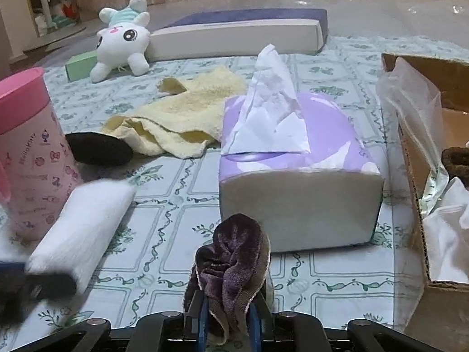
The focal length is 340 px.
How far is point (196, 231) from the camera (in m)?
0.254
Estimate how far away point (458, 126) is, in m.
0.316
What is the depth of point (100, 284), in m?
0.229
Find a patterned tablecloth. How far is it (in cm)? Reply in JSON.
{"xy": [165, 222], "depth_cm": 26.8}
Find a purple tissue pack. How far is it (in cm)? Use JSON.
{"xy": [296, 167], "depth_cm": 18.5}
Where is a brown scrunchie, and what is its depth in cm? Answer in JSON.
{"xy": [462, 161], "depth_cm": 25.8}
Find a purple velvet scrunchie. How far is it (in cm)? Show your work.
Location: (231, 263)
Edge pixels: (212, 317), (248, 216)
Apparent size = sqrt((248 - 212)**2 + (317 - 216)**2) = 107 px
Physical size ~ 4.3 cm
Depth = focal length * physical size / apparent size = 340 * 4.3 / 107 = 13.7 cm
